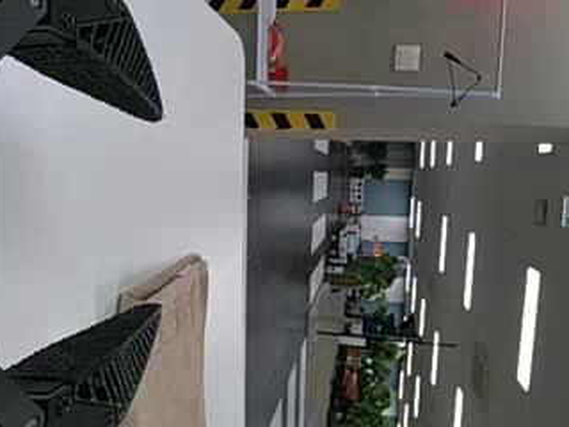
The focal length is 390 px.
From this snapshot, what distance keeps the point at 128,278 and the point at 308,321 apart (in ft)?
21.725

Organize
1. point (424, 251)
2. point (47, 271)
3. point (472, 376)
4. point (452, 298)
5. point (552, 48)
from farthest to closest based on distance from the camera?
point (424, 251), point (452, 298), point (472, 376), point (552, 48), point (47, 271)

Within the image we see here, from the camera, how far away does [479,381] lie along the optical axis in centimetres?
545.4

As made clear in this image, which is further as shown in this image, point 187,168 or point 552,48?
point 552,48

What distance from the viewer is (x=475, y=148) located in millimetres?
6182

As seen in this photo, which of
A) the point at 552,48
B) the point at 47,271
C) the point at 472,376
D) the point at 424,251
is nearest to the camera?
the point at 47,271

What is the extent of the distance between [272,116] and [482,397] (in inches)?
207.72

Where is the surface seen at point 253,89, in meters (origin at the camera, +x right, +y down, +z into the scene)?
(-0.165, -0.669, 2.096)

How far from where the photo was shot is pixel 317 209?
7.351 m

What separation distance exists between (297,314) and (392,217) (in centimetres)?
720.8

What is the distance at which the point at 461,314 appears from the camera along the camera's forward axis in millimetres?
6671

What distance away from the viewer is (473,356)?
5767mm

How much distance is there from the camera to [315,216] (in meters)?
7.230

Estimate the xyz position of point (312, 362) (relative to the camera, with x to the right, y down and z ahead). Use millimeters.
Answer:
(522, 2774, 7170)

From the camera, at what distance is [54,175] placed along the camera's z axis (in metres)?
0.291

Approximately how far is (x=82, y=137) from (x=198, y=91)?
0.666 ft

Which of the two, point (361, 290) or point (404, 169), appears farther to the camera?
point (404, 169)

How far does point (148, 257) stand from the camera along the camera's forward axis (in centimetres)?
40.6

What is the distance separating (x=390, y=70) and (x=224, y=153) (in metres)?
1.674

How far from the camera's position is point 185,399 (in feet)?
1.459

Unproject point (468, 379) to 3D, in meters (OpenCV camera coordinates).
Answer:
(2.981, 2.699, 6.018)

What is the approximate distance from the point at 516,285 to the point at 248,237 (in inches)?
123.99

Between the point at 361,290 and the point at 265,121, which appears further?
the point at 361,290
